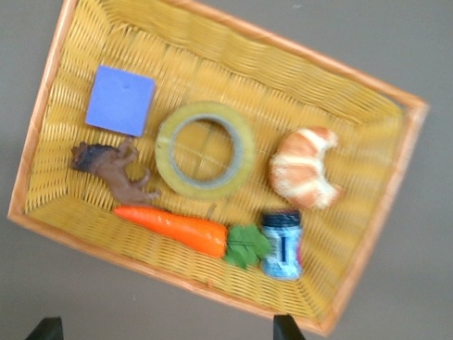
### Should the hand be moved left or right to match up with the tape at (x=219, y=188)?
right

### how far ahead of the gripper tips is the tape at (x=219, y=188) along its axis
about 258 millimetres

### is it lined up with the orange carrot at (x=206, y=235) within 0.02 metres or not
no

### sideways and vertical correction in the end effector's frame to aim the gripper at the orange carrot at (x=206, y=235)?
right: 29 millimetres; down: 24 millimetres

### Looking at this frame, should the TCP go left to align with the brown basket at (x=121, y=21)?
yes

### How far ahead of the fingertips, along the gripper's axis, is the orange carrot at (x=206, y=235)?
about 260 millimetres

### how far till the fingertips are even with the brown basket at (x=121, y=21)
about 263 millimetres

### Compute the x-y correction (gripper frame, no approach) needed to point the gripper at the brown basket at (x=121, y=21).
left: 66 millimetres; up: 220 millimetres

